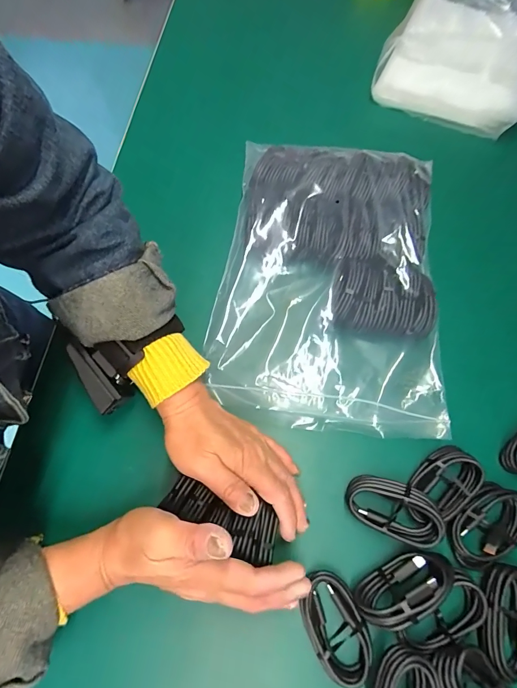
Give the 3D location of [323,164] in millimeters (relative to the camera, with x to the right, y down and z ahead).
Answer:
(78, -214, 427)

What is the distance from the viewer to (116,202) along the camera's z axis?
10.53 inches

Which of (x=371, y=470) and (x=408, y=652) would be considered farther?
(x=371, y=470)

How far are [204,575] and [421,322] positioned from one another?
28.8 centimetres

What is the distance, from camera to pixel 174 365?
11.10 inches

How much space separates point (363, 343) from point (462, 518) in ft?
0.585

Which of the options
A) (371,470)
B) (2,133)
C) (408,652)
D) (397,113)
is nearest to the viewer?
(2,133)

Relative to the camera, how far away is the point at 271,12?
0.813m

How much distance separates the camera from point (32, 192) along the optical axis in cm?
20.3

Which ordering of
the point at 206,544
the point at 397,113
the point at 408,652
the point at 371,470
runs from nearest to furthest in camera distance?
1. the point at 206,544
2. the point at 408,652
3. the point at 371,470
4. the point at 397,113

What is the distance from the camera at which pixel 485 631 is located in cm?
27.3

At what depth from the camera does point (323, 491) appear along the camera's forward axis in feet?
1.102

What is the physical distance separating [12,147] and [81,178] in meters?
0.056

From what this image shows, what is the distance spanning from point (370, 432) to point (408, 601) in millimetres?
128

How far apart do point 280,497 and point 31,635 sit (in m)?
0.175

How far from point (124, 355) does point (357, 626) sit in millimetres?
273

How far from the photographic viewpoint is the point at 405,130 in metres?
0.547

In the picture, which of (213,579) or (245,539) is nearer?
(213,579)

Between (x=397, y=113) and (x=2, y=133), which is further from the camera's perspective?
(x=397, y=113)

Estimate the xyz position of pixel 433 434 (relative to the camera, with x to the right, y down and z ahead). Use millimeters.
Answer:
(156, 81, 320)

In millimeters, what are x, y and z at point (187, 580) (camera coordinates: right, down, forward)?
(-47, 157, 238)

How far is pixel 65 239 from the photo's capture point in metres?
0.248

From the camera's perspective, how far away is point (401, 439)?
1.077 feet
